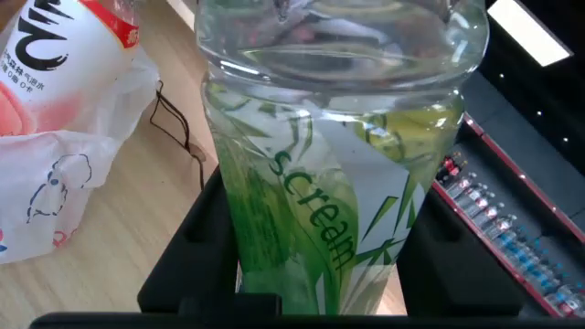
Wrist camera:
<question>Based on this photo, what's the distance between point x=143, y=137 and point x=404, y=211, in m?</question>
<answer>0.459 m</answer>
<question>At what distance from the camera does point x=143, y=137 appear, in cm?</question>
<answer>45.5 cm</answer>
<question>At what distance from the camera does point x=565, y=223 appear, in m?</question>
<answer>1.771 m</answer>
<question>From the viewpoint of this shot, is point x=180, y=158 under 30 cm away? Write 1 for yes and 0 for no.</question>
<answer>0</answer>
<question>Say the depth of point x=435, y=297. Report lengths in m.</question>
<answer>0.070 m</answer>
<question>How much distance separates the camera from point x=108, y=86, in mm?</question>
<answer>237 mm</answer>
